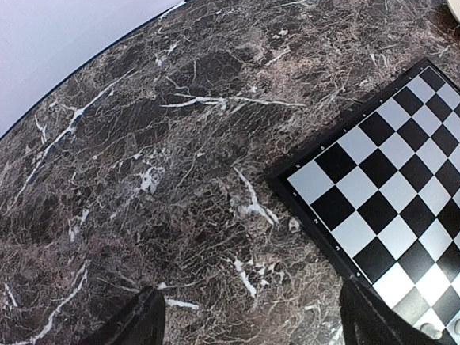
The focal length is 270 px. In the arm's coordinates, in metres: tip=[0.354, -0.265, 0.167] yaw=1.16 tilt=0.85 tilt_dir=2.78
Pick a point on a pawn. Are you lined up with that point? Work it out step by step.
Pawn: pixel (428, 328)
Spot straight below the gripper: (262, 283)
Error right in the image ≈ 0.155 m
Error up in the image ≈ -0.063 m
Image right, in the arm's axes = (cos(yaw), sin(yaw)) = (cos(1.16), sin(1.16)) = (0.399, 0.917)
Image up, in the arm's axes = (-sin(yaw), cos(yaw)) = (-0.917, 0.399)
Move = error right × image right + error up × image up = 0.155 × (0.399, 0.917) + (-0.063) × (-0.917, 0.399) = (0.120, 0.117) m
New position = tip + move = (0.354, -0.265) + (0.120, 0.117) = (0.474, -0.148) m
Distance to move = √(0.120² + 0.117²) = 0.168 m
Lined up (within 0.02 m)? 0.168 ≥ 0.02, so no
